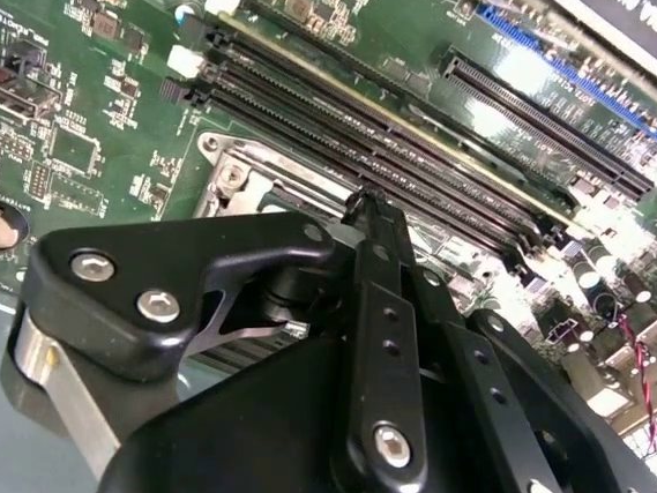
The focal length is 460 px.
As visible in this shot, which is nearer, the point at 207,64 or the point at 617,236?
the point at 207,64

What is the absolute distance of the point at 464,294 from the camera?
20.4 cm

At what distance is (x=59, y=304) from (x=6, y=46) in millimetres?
136

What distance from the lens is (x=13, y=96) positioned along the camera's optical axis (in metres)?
0.155

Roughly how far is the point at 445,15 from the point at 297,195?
0.081m

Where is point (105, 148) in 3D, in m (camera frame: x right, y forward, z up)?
(-0.085, 0.178, 0.038)

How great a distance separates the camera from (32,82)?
0.163 m

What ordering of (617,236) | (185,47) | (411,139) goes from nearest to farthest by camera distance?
(185,47), (411,139), (617,236)

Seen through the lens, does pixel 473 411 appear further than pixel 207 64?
No

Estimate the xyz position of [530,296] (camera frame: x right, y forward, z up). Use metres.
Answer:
(0.092, 0.204, -0.023)

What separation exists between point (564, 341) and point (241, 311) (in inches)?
6.42

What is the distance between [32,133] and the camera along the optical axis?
0.176 metres

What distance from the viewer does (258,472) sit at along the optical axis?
2.37 inches

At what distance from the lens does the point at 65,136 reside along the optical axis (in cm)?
17.6

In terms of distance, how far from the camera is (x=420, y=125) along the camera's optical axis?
0.455 ft

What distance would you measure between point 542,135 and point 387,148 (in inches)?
2.10

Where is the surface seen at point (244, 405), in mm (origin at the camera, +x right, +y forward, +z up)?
(-13, 69, -24)

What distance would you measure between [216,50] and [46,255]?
0.318 ft

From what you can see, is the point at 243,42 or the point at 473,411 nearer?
the point at 473,411

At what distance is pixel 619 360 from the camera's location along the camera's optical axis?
201 mm

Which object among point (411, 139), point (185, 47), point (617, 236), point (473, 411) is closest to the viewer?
point (473, 411)

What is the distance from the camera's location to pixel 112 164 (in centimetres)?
18.1

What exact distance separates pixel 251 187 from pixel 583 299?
0.512 feet
